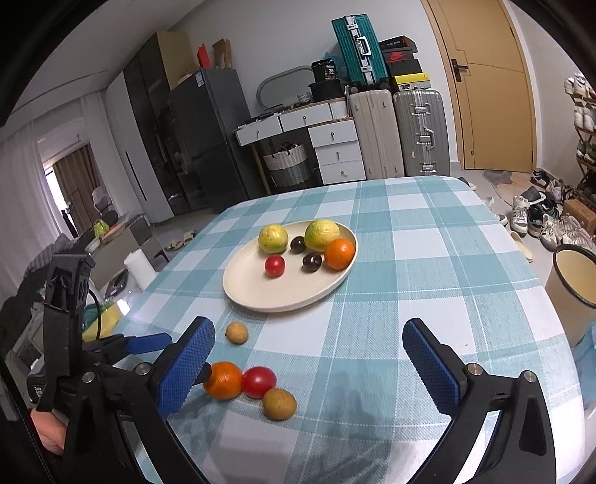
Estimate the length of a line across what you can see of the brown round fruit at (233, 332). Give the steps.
Real span ~ 2.4 cm
Endpoints: (225, 330), (249, 336)
Span in pixels = sqrt((249 - 225)**2 + (336 - 330)**2) = 25 px
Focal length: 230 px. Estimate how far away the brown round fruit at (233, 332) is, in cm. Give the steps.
Distance from the camera = focal length * real span / span in pixels = 230 * 2.4 / 25 = 22.1 cm
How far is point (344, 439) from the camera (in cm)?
12.0
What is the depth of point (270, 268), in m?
0.279
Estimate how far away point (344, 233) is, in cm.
30.2
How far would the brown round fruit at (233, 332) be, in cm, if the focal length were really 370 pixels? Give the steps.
Distance from the camera = focal length * real span / span in pixels = 370 * 2.4 / 25 = 35.5 cm
